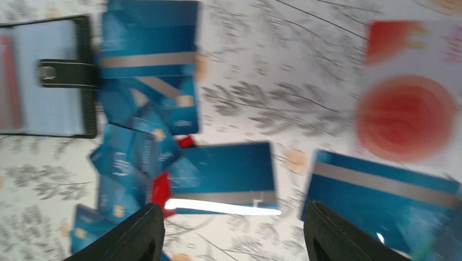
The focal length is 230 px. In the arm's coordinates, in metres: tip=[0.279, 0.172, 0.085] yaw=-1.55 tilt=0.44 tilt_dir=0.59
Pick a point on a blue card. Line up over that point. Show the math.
Blue card: pixel (148, 44)
Going straight down, the gripper lands at: (264, 171)
Gap right in the image ≈ -0.091 m
Gap up in the image ≈ 0.097 m
Image right, in the arm's axes = (cos(yaw), sin(yaw)) = (cos(-1.55), sin(-1.55)) = (0.021, -1.000)
Image up, in the arm's axes = (-sin(yaw), cos(yaw)) = (1.000, 0.021)
Move = gap right × image right + gap up × image up = -0.091 × (0.021, -1.000) + 0.097 × (1.000, 0.021) = (0.095, 0.093) m
Target = tip + move = (0.279, 0.172) + (0.095, 0.093) = (0.374, 0.265) m
Distance to move = √(0.095² + 0.093²) = 0.133 m
Lined up before moving (within 0.02 m)? 0.133 ≥ 0.02, so no
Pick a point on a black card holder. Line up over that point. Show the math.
Black card holder: pixel (61, 73)
Going straight down, the gripper lands at: (264, 171)
Gap right in the image ≈ -0.151 m
Gap up in the image ≈ 0.074 m
Image right, in the arm's axes = (cos(yaw), sin(yaw)) = (cos(-1.55), sin(-1.55)) = (0.021, -1.000)
Image up, in the arm's axes = (-sin(yaw), cos(yaw)) = (1.000, 0.021)
Move = gap right × image right + gap up × image up = -0.151 × (0.021, -1.000) + 0.074 × (1.000, 0.021) = (0.071, 0.153) m
Target = tip + move = (0.279, 0.172) + (0.071, 0.153) = (0.350, 0.325) m
Distance to move = √(0.071² + 0.153²) = 0.169 m
Lined up before moving (within 0.02 m)? 0.169 ≥ 0.02, so no
